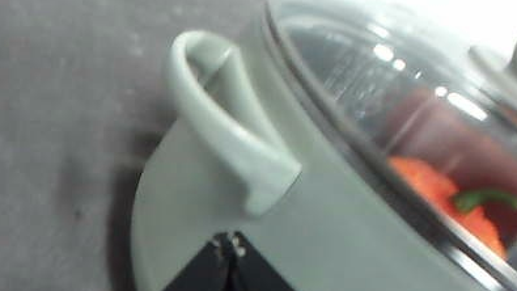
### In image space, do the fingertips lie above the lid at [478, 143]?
No.

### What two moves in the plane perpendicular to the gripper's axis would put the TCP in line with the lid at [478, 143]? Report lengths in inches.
5.4 inches right, 1.9 inches down.

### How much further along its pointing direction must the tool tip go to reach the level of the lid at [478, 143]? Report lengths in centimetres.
18.7 centimetres.

